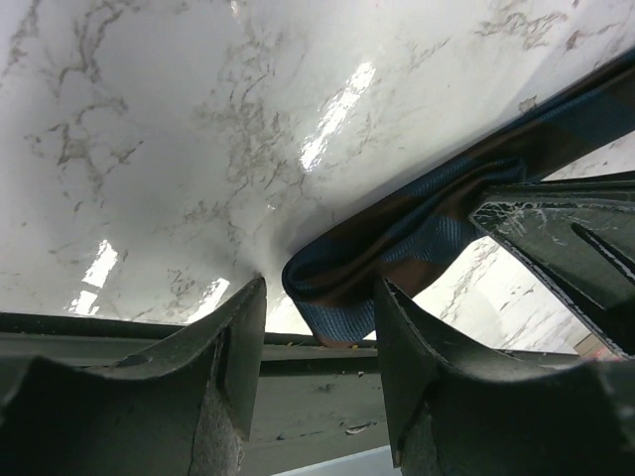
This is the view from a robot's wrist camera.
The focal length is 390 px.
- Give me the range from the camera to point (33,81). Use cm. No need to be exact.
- 8 centimetres or so.
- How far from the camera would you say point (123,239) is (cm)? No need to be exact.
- 11 centimetres or so.
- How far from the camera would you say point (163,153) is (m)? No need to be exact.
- Looks like 0.10 metres.
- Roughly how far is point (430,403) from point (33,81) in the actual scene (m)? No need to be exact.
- That's roughly 0.10 metres.
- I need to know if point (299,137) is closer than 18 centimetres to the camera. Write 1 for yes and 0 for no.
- 1
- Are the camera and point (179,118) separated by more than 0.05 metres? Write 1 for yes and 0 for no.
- 1
